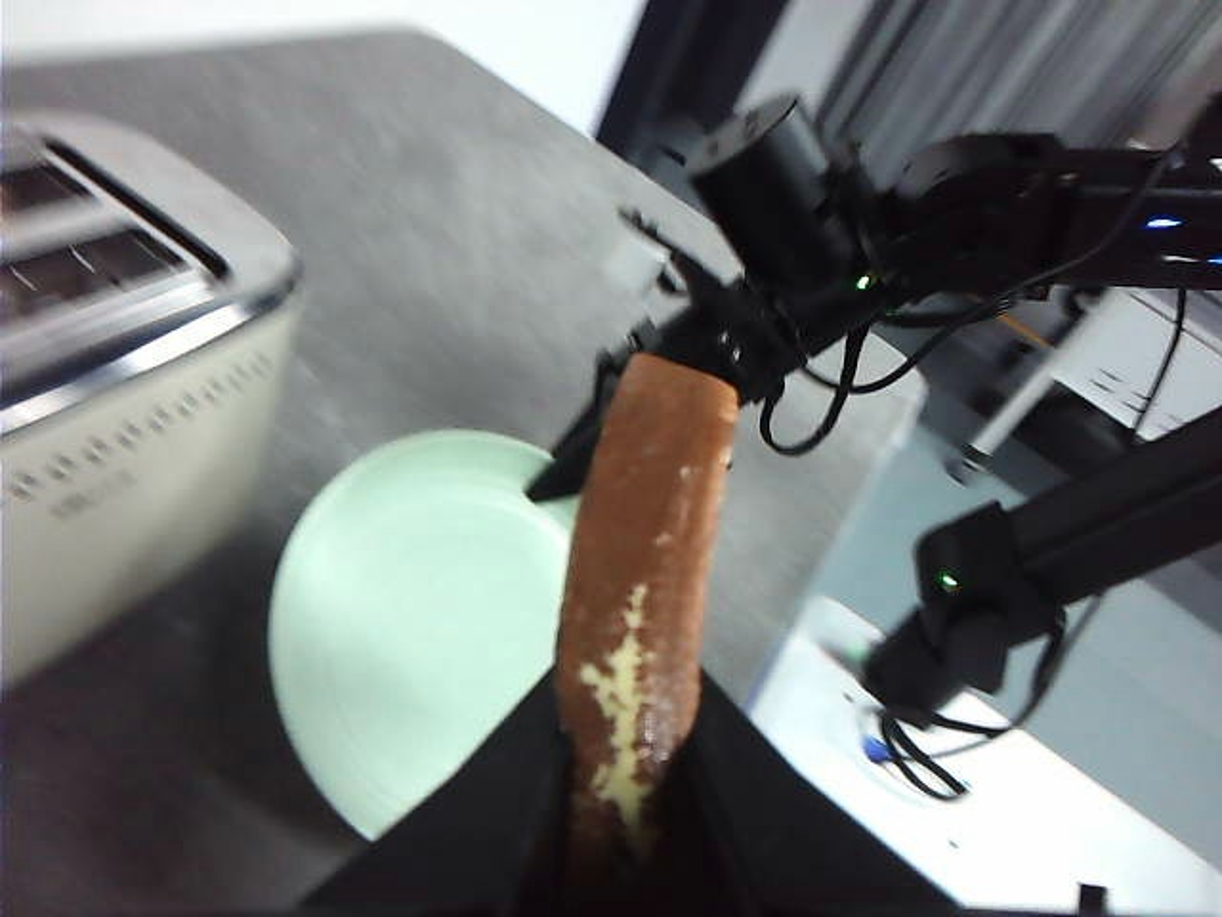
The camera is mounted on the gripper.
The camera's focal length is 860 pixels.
> Which has the larger distance to the camera, the plate or the toaster?
the plate
> Width of the bread please.
~1.4 cm
> depth of the bread
~8.4 cm
> Longest side of the bread — how long?
~5.3 cm
> What is the direct line distance between the toaster at (x=115, y=423) and the plate at (x=411, y=633)?
~16.0 cm
